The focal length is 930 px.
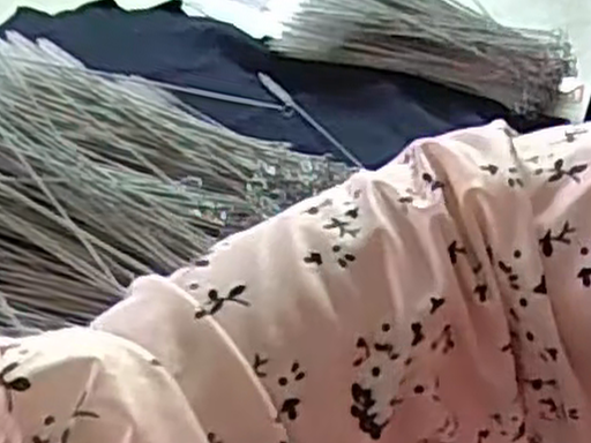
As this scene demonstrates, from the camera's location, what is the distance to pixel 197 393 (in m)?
0.210

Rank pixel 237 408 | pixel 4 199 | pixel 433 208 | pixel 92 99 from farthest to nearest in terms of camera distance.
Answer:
pixel 92 99
pixel 4 199
pixel 433 208
pixel 237 408

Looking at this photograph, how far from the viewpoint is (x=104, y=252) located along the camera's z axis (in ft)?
1.664

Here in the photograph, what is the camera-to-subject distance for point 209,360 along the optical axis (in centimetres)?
21.5

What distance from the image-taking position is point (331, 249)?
233mm

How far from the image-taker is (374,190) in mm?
247

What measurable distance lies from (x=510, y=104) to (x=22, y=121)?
1.373 feet

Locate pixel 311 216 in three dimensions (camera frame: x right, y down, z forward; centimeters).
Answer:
(0.4, -0.1, 24.7)

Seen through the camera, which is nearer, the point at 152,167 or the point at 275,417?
the point at 275,417

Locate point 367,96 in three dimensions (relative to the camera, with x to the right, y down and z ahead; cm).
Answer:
(6.3, -11.0, 81.0)

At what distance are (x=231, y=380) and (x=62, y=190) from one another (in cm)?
33.8

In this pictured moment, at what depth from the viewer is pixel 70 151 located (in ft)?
1.843

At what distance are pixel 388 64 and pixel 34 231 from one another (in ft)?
1.364

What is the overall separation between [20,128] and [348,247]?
375 mm

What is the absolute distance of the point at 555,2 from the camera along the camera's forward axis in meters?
0.988

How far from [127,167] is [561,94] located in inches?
16.54

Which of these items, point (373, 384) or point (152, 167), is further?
point (152, 167)

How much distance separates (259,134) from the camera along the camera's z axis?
733 millimetres

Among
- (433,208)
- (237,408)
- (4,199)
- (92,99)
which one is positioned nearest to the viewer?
(237,408)

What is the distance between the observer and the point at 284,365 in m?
0.218

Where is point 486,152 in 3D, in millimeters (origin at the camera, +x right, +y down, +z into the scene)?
(51, -18, 243)

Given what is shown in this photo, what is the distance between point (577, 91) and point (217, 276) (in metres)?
0.672

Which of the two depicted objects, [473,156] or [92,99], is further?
[92,99]
